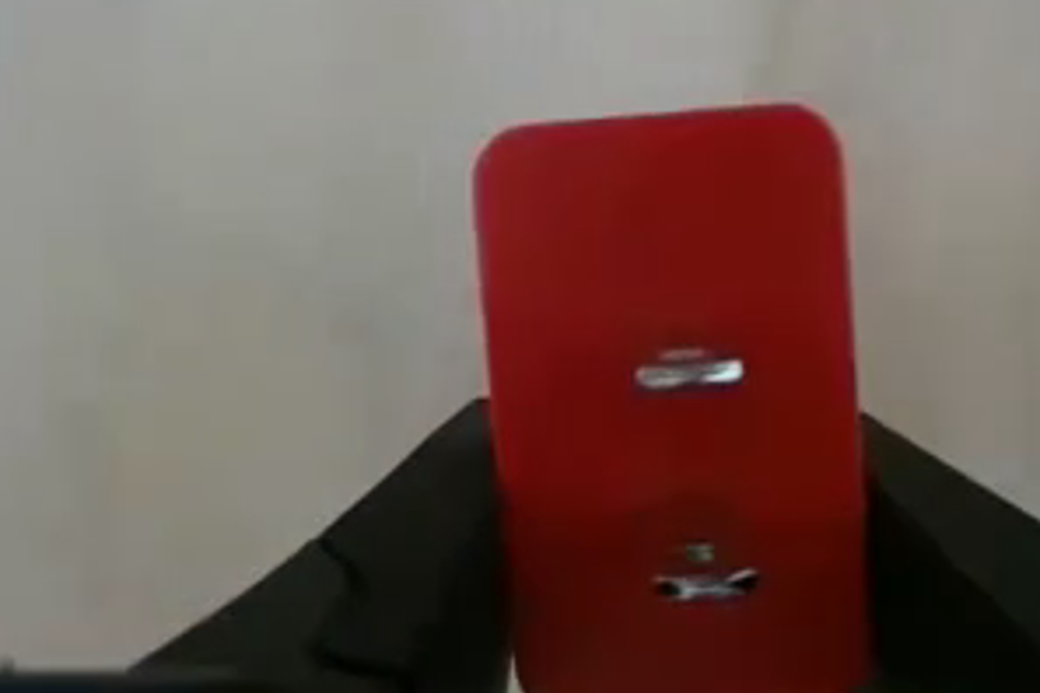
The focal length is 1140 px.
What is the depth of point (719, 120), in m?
0.083
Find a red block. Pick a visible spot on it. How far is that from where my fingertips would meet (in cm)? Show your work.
Where the fingertips would meet: at (662, 455), depth ≈ 11.0 cm
Red block: at (670, 404), depth ≈ 8.2 cm
Forward = object depth − fingertip depth = 8.2 − 11.0 = -2.8 cm
Right of the fingertips ≈ -0.2 cm
Down from the fingertips ≈ -0.8 cm
Straight-line distance = √(forward² + right² + down²) = √((-2.8)² + (-0.2)² + (-0.8)²) = 2.9 cm
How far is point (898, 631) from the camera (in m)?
0.082
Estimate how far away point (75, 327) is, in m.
0.180
